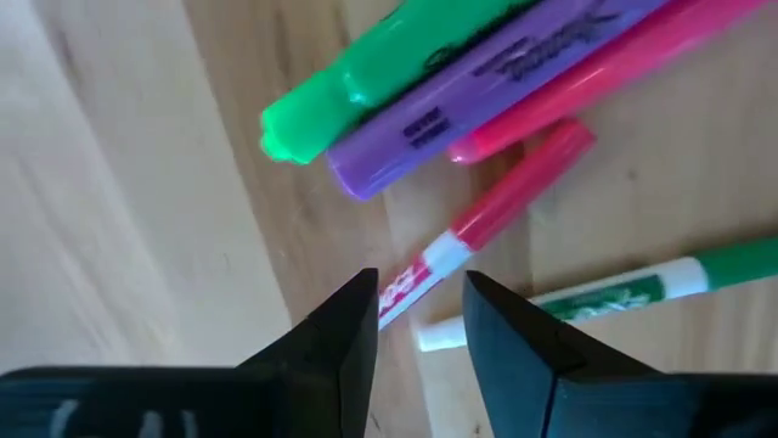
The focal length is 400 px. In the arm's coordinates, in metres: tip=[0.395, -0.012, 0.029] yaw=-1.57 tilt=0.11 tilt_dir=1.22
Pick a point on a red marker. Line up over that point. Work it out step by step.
Red marker: at (689, 20)
Where the gripper would land: (429, 272)
Error right in the picture ≈ 0.058 m
Error up in the picture ≈ 0.068 m
Picture right, in the arm's axes = (cos(yaw), sin(yaw)) = (cos(-1.57), sin(-1.57)) = (0.001, -1.000)
Picture up, in the arm's axes = (-sin(yaw), cos(yaw)) = (1.000, 0.001)
Move = error right * picture right + error up * picture up = 0.058 * (0.001, -1.000) + 0.068 * (1.000, 0.001) = (0.068, -0.058) m
Goal = tip + move = (0.395, -0.012) + (0.068, -0.058) = (0.463, -0.070) m
Length of the move = sqrt(0.068^2 + (-0.058)^2) = 0.089 m
Lined up before moving (within 0.02 m)? 0.089 >= 0.02, so no
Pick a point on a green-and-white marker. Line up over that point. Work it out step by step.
Green-and-white marker: at (720, 268)
Where the gripper would land: (429, 272)
Error right in the picture ≈ 0.086 m
Error up in the picture ≈ 0.003 m
Picture right, in the arm's axes = (cos(yaw), sin(yaw)) = (cos(-1.57), sin(-1.57)) = (0.001, -1.000)
Picture up, in the arm's axes = (-sin(yaw), cos(yaw)) = (1.000, 0.001)
Move = error right * picture right + error up * picture up = 0.086 * (0.001, -1.000) + 0.003 * (1.000, 0.001) = (0.003, -0.086) m
Goal = tip + move = (0.395, -0.012) + (0.003, -0.086) = (0.398, -0.098) m
Length of the move = sqrt(0.003^2 + (-0.086)^2) = 0.086 m
Lined up before moving (within 0.02 m)? 0.086 >= 0.02, so no
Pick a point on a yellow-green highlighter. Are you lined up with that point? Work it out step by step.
Yellow-green highlighter: at (428, 29)
Where the gripper would land: (429, 272)
Error right in the picture ≈ -0.002 m
Error up in the picture ≈ 0.066 m
Picture right, in the arm's axes = (cos(yaw), sin(yaw)) = (cos(-1.57), sin(-1.57)) = (0.001, -1.000)
Picture up, in the arm's axes = (-sin(yaw), cos(yaw)) = (1.000, 0.001)
Move = error right * picture right + error up * picture up = -0.002 * (0.001, -1.000) + 0.066 * (1.000, 0.001) = (0.066, 0.002) m
Goal = tip + move = (0.395, -0.012) + (0.066, 0.002) = (0.461, -0.010) m
Length of the move = sqrt(0.066^2 + 0.002^2) = 0.066 m
Lined up (within 0.02 m)? 0.066 >= 0.02, so no
